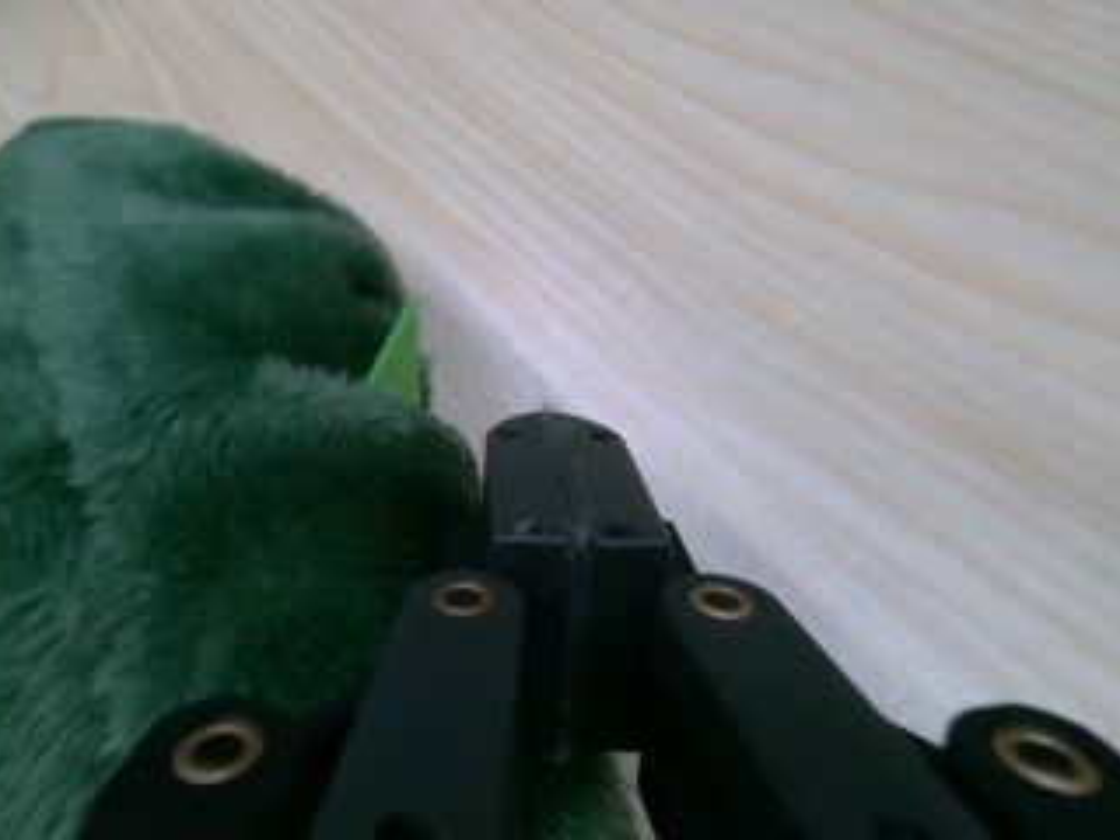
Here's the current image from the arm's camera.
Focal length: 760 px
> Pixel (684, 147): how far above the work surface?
Its height is 0.0 centimetres.
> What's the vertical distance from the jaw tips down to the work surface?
The tips are 2.4 centimetres up.
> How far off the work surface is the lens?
The camera is at 12.6 centimetres.
